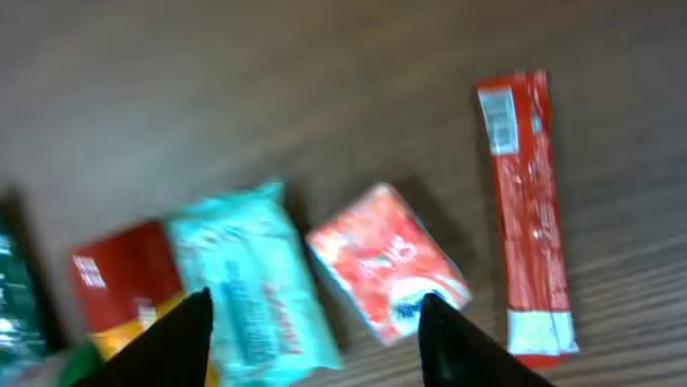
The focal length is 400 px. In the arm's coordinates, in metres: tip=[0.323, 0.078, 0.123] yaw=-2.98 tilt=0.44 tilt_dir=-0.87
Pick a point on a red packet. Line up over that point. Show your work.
Red packet: at (389, 258)
Spot straight below the gripper: (368, 223)
Gap right in the picture ≈ 0.011 m
Gap up in the picture ≈ -0.018 m
Picture right, in the arm's axes = (cos(yaw), sin(yaw)) = (cos(-2.98), sin(-2.98)) = (-0.987, -0.161)
Picture up, in the arm's axes = (-sin(yaw), cos(yaw)) = (0.161, -0.987)
Move = gap right × picture right + gap up × picture up = 0.011 × (-0.987, -0.161) + (-0.018) × (0.161, -0.987) = (-0.014, 0.016) m
Goal = tip + move = (0.323, 0.078) + (-0.014, 0.016) = (0.309, 0.094) m
Distance to move = √((-0.014)² + 0.016²) = 0.021 m
Lined up already (within 0.02 m)? 0.021 ≥ 0.02, so no
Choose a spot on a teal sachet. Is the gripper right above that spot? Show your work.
Teal sachet: at (253, 278)
Spot straight below the gripper: (368, 223)
Gap right in the picture ≈ -0.065 m
Gap up in the picture ≈ -0.036 m
Picture right, in the arm's axes = (cos(yaw), sin(yaw)) = (cos(-2.98), sin(-2.98)) = (-0.987, -0.161)
Picture up, in the arm's axes = (-sin(yaw), cos(yaw)) = (0.161, -0.987)
Move = gap right × picture right + gap up × picture up = -0.065 × (-0.987, -0.161) + (-0.036) × (0.161, -0.987) = (0.058, 0.046) m
Goal = tip + move = (0.323, 0.078) + (0.058, 0.046) = (0.381, 0.124) m
Distance to move = √(0.058² + 0.046²) = 0.074 m
Lined up (within 0.02 m)? 0.074 ≥ 0.02, so no
